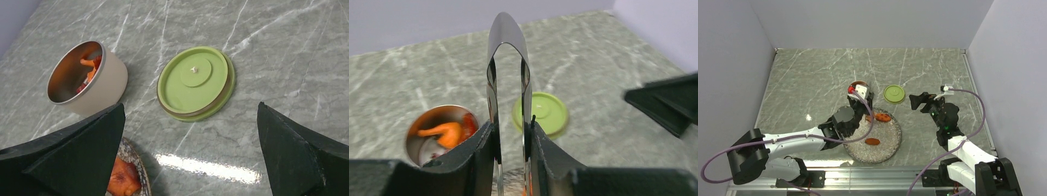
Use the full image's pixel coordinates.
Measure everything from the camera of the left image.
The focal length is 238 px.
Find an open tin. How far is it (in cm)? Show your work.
Position in the image: (100, 87)
Edges: (66, 108), (112, 53)
Apparent span = √((112 − 66)² + (108 − 53)²) = 72 px
Physical span ≈ 10.6 cm
Distance from the camera = focal length × physical span ÷ apparent span = 238 × 10.6 ÷ 72 = 35.0 cm
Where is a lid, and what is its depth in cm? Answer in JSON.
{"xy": [196, 81], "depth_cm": 32.0}
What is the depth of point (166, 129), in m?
0.317
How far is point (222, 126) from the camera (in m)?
0.285
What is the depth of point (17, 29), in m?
0.750
